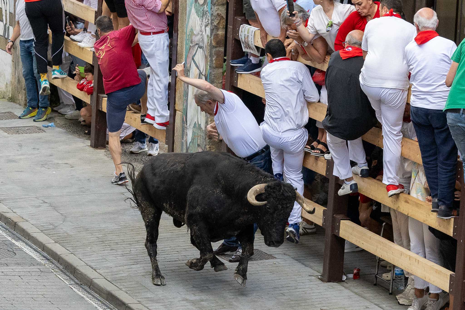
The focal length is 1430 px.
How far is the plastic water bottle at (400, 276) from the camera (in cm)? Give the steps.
Endpoints: (398, 267), (398, 290)
Actual span ≈ 27.0 cm
Apparent span = 290 - 267 = 23 px
Distance from the camera = focal length · actual span / apparent span = 1430 · 27.0 / 23 = 1678.7 cm
